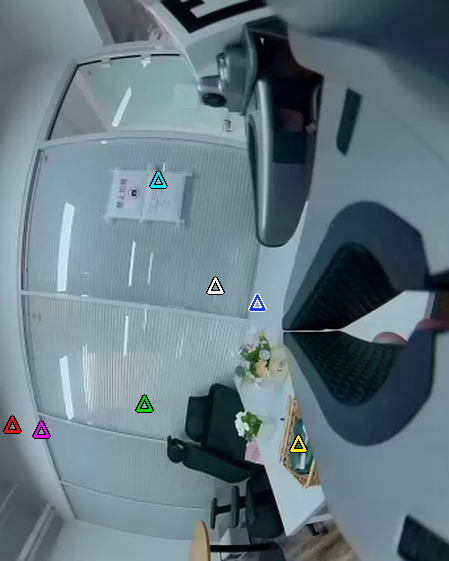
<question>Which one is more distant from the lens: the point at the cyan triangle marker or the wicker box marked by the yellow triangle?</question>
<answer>the point at the cyan triangle marker</answer>
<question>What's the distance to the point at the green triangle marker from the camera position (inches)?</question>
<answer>47.2 inches</answer>
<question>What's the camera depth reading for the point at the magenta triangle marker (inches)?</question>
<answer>40.6 inches</answer>
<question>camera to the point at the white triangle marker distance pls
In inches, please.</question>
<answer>49.6 inches</answer>
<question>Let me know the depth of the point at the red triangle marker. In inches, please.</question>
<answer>38.4 inches</answer>
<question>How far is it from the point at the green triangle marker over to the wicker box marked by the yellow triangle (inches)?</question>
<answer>49.6 inches</answer>
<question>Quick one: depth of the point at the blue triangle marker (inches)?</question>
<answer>44.8 inches</answer>
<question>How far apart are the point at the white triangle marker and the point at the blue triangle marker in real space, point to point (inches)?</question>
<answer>11.4 inches</answer>
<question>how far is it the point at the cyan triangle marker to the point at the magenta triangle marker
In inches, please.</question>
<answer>94.3 inches</answer>
